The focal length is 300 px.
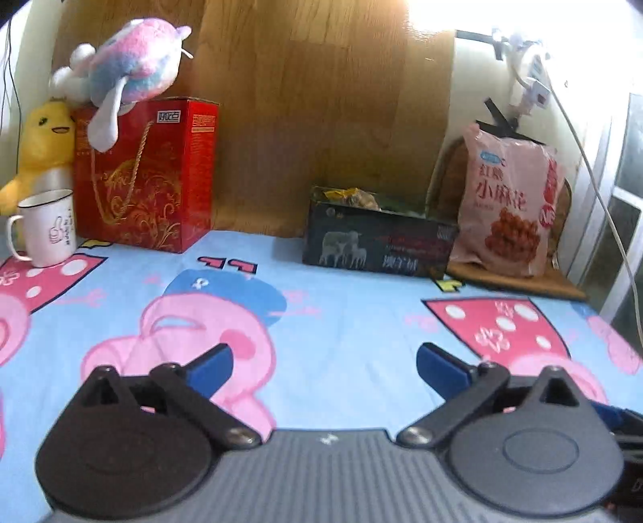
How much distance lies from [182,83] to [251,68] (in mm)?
116

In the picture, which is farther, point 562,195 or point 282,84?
point 562,195

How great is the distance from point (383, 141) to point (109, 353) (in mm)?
452

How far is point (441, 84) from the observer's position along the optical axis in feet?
1.263

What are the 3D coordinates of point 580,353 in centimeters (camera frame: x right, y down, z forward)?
(32.4, 10.1, 27.4)

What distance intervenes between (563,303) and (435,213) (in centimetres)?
28.6

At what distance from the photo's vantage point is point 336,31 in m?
0.342

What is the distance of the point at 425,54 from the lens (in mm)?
363

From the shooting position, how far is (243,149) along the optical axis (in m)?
0.423

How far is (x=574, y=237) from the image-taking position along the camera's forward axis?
21.08 inches

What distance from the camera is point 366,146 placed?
0.437 m

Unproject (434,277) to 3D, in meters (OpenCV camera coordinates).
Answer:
(0.150, 0.003, 0.409)

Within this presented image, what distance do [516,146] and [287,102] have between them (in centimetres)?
39.0

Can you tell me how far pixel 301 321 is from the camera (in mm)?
273

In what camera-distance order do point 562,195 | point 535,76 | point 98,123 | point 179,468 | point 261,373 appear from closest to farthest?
point 179,468
point 261,373
point 98,123
point 535,76
point 562,195

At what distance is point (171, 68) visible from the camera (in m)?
0.292

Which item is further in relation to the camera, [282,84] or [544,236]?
[544,236]

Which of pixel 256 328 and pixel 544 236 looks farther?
pixel 544 236

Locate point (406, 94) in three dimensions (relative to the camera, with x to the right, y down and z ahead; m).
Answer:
(0.121, -0.281, 0.393)

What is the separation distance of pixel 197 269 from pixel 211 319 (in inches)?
3.77

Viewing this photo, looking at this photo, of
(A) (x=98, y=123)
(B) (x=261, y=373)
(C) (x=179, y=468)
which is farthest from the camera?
(A) (x=98, y=123)

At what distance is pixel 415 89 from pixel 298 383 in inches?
17.30

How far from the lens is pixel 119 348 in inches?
7.57
